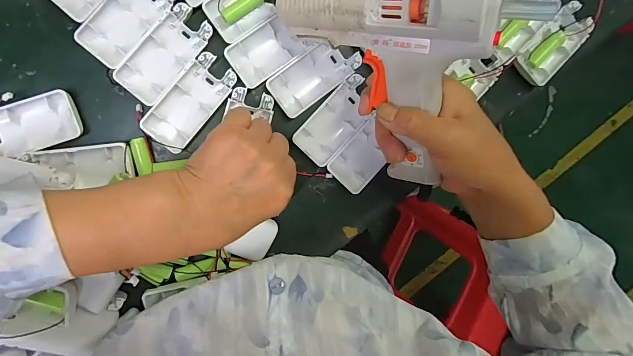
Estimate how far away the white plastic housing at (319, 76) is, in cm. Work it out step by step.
Opposite edges: (282, 109), (359, 52)
Real size ≈ 9.7 cm
Size in the image = √((359 − 282)² + (109 − 52)²) = 96 px
Focal length ≈ 330 px
Distance = focal length × real size ÷ size in the image = 330 × 9.7 ÷ 96 = 33.3 cm
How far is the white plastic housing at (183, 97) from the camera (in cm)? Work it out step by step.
Opposite edges: (214, 56), (147, 135)
Real size ≈ 9.9 cm
Size in the image = √((214 − 147)² + (135 − 56)²) = 104 px
Distance = focal length × real size ÷ size in the image = 330 × 9.9 ÷ 104 = 31.4 cm
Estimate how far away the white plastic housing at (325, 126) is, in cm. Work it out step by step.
Opposite edges: (365, 78), (299, 148)
Real size ≈ 9.8 cm
Size in the image = √((365 − 299)² + (148 − 78)²) = 96 px
Distance = focal length × real size ÷ size in the image = 330 × 9.8 ÷ 96 = 33.7 cm
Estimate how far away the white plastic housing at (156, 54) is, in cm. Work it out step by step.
Opposite edges: (206, 20), (134, 96)
Real size ≈ 9.8 cm
Size in the image = √((206 − 134)² + (96 − 20)²) = 105 px
Distance = focal length × real size ÷ size in the image = 330 × 9.8 ÷ 105 = 30.8 cm
